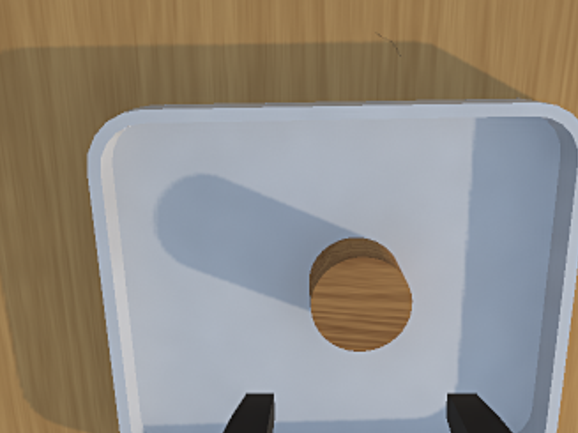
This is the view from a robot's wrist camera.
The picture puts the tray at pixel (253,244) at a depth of 25.5cm.
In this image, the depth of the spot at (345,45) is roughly 23.9cm.
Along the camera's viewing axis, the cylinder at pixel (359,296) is 23.3cm out.
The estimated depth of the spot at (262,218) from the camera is 25.2cm.
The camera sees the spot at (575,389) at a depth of 27.4cm.
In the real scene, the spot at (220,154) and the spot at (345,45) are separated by 6.1cm, point to point.
